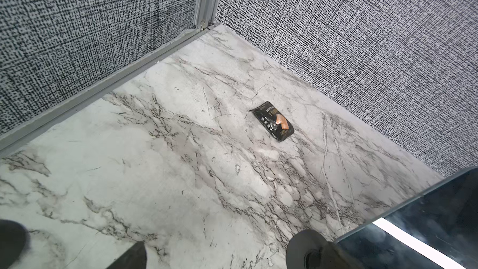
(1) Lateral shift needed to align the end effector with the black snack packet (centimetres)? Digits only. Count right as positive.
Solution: +6.3
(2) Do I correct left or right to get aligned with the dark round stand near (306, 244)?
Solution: right
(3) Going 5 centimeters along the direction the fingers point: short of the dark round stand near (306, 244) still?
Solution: Yes
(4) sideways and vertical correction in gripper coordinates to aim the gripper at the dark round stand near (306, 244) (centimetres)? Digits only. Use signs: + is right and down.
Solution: (+9.9, +12.5)
